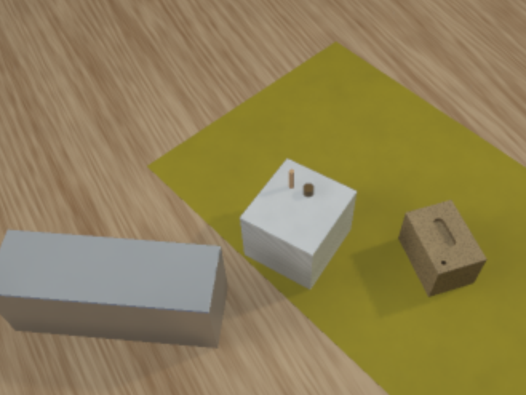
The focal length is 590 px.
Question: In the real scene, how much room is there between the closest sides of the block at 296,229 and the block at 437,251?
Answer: 1.9 inches

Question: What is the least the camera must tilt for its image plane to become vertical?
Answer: 53 deg

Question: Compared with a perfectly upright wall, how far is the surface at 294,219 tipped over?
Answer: 90 deg

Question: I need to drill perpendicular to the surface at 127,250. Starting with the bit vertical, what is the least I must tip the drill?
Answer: 0 deg

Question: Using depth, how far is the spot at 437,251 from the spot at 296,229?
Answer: 5.1 inches

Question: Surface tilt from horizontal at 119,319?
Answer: 90 deg

